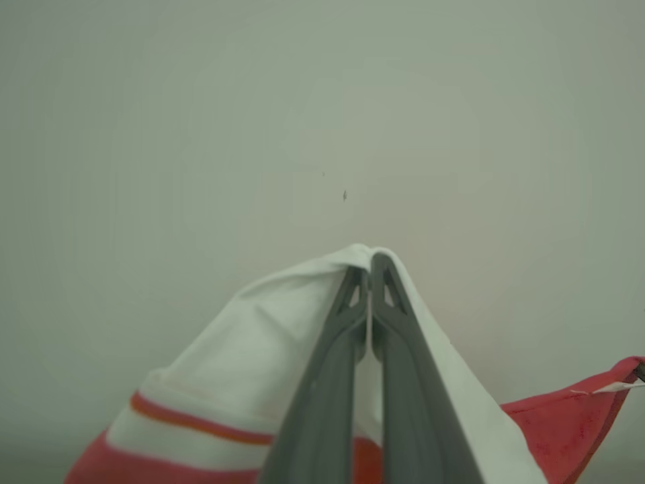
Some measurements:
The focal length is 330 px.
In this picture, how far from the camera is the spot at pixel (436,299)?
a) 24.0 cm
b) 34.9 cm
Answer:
b) 34.9 cm
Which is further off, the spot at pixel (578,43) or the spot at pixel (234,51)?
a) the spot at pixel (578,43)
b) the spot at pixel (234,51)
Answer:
a) the spot at pixel (578,43)
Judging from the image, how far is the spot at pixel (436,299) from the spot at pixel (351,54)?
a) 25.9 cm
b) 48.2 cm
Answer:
a) 25.9 cm
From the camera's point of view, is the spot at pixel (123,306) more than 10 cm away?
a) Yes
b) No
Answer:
a) Yes
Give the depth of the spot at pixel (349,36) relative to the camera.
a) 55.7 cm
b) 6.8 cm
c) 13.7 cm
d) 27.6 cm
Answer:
d) 27.6 cm
